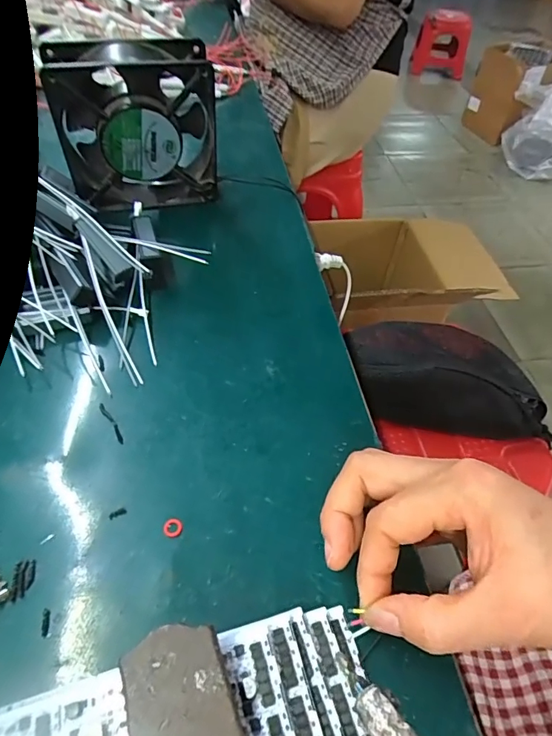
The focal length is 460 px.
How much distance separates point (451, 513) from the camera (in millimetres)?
191

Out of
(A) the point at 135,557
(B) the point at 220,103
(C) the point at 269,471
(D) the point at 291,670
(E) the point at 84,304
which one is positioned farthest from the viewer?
(B) the point at 220,103

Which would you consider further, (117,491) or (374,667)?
(117,491)

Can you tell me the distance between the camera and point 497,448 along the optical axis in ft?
1.82

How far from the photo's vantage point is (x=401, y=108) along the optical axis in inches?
90.32

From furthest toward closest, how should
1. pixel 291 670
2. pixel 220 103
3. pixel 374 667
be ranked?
pixel 220 103 → pixel 374 667 → pixel 291 670

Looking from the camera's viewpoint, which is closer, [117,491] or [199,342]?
[117,491]

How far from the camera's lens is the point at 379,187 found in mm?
1857

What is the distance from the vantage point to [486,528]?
0.19 meters

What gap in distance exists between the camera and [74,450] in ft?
0.88

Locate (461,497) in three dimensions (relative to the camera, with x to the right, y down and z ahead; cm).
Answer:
(7.6, 5.3, 18.9)

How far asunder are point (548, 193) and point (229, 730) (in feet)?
7.95

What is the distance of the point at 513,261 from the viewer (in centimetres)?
166.6

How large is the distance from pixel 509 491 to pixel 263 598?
0.408ft

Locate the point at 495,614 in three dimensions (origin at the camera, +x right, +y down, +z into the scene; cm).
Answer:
(8.5, 9.6, 17.9)

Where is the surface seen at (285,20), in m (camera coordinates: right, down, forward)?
(0.017, -0.612, 0.816)

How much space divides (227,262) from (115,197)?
118 millimetres

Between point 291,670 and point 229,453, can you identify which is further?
point 229,453

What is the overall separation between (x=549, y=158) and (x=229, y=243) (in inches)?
86.32

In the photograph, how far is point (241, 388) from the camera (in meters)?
0.30

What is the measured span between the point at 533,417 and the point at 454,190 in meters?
1.66

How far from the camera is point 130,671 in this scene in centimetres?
16.1

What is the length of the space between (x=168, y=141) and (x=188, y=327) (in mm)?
153
